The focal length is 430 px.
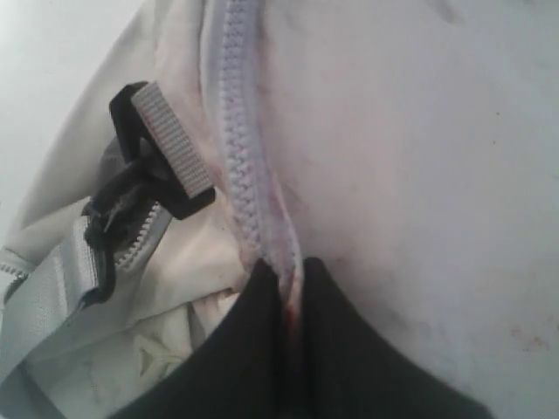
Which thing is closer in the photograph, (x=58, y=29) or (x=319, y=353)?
(x=319, y=353)

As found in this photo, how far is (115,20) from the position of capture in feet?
1.25

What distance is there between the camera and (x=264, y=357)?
7.7cm

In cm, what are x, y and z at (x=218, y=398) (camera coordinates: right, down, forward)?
(-0.8, 3.0, 6.2)

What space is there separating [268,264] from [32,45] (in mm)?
351

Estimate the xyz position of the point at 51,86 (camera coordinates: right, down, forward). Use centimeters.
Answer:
(-18.2, -8.3, 34.7)

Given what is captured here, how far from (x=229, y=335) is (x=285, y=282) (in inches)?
0.99

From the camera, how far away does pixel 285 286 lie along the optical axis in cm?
10.2

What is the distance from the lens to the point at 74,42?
1.206 ft

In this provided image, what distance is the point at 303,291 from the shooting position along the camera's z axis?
0.10m

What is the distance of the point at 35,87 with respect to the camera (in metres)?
0.35

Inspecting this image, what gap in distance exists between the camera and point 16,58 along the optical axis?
14.02 inches

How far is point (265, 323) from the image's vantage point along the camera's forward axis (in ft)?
0.28

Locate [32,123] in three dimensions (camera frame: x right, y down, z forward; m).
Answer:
(-0.188, -0.051, 0.332)

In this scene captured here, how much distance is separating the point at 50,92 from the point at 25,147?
0.168 ft

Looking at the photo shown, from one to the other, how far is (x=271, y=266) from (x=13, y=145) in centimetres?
29.3

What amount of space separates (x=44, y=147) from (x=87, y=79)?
0.07 m

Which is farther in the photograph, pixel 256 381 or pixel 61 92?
pixel 61 92

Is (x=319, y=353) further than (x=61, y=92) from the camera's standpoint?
No

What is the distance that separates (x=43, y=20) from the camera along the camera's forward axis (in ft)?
1.23

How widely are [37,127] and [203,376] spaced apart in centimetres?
32.4
